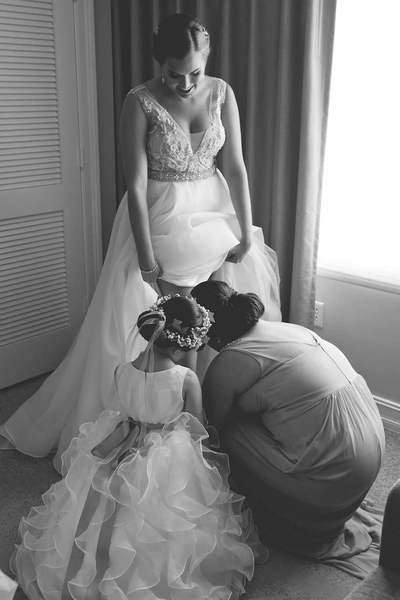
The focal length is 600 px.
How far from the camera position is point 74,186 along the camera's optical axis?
3.20 m

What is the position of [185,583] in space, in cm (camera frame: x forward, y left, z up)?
(169, 4, -79)

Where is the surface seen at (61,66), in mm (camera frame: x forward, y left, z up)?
(3004, 701, 1182)

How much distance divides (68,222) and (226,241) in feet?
3.95

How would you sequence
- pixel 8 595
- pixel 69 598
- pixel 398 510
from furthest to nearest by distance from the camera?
1. pixel 69 598
2. pixel 398 510
3. pixel 8 595

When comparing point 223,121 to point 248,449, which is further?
point 223,121

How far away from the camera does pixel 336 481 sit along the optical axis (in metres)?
1.79

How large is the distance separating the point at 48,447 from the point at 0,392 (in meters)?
0.71

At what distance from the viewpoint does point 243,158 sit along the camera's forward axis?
112 inches

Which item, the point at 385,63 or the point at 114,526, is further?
the point at 385,63

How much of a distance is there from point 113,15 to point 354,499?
2.71 meters

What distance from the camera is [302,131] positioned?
8.28 feet

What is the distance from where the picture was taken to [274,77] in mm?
2634

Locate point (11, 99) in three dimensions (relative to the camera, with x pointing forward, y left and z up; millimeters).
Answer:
(2829, 897, 954)

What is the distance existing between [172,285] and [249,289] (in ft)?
1.20

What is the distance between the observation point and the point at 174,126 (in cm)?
221

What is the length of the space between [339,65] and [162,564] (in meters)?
2.07

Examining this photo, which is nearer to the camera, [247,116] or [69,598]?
[69,598]

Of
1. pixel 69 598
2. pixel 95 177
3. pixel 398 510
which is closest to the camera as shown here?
pixel 398 510

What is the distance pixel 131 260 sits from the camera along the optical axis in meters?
2.38

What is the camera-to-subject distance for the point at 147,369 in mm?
1847

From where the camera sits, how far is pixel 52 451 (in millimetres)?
2572

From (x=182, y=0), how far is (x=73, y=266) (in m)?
1.49
